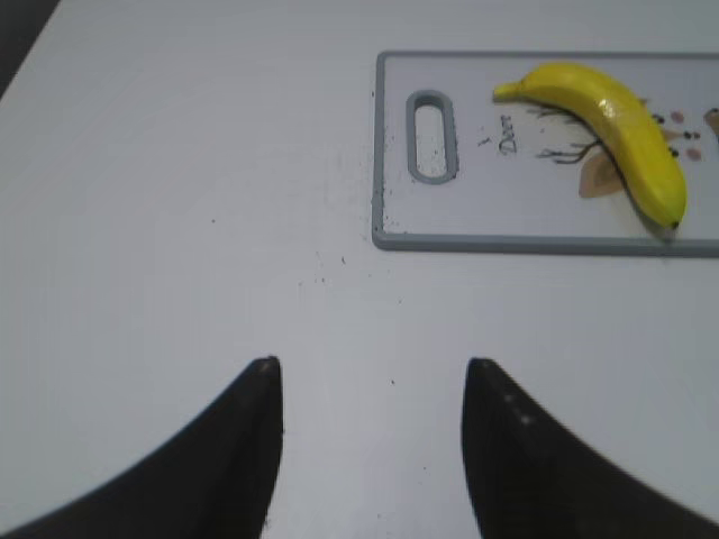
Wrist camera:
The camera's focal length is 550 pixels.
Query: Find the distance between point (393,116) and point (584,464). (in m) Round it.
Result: 0.43
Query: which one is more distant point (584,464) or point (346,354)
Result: point (346,354)
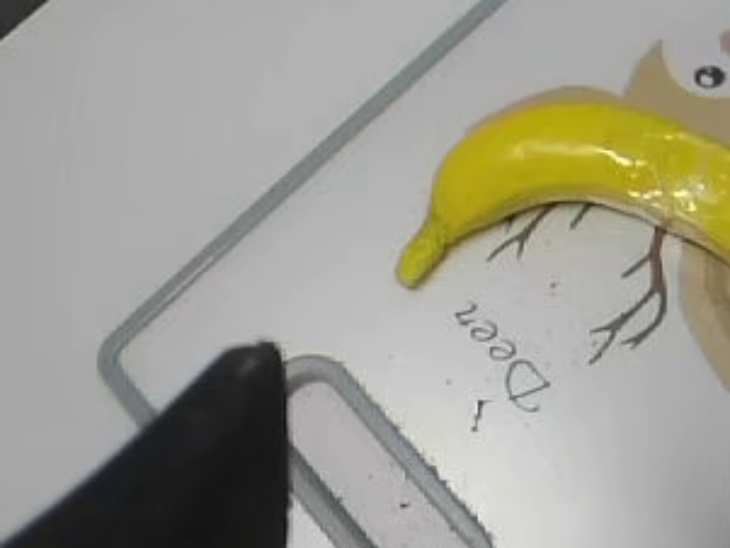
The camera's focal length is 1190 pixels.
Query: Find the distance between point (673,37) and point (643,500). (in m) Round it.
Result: 0.16
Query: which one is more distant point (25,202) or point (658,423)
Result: point (25,202)
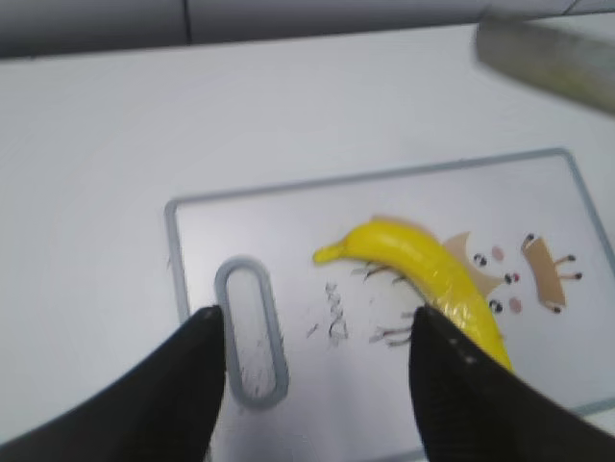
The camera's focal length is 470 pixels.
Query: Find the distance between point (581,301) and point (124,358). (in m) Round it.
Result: 0.34
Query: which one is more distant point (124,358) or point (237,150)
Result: point (237,150)
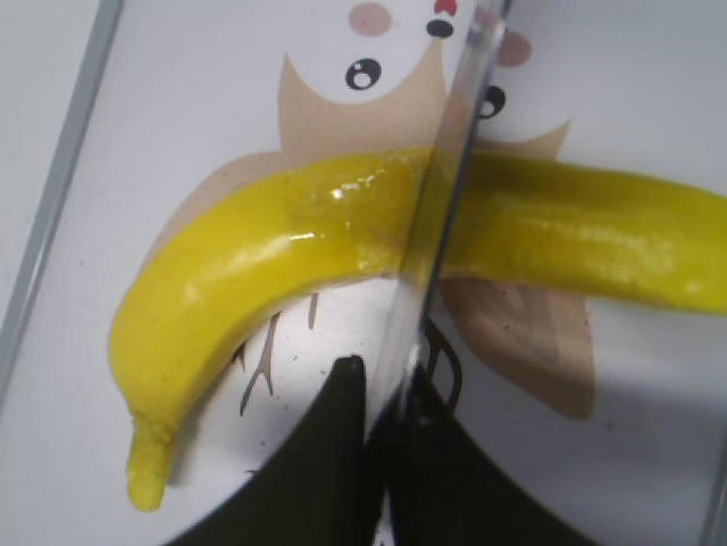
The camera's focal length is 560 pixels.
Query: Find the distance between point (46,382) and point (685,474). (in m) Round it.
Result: 0.17
